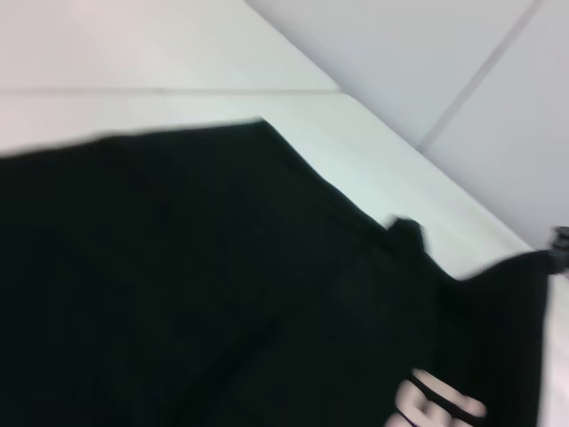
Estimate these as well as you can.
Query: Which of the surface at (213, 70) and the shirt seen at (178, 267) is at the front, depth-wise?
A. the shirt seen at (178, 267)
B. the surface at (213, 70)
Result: A. the shirt seen at (178, 267)
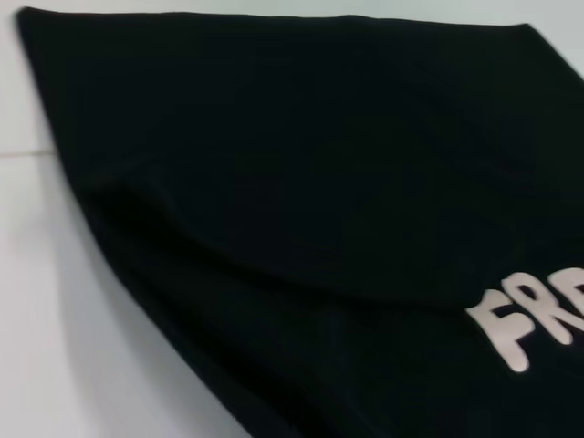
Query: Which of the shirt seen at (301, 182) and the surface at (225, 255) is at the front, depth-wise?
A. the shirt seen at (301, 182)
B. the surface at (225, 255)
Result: B. the surface at (225, 255)
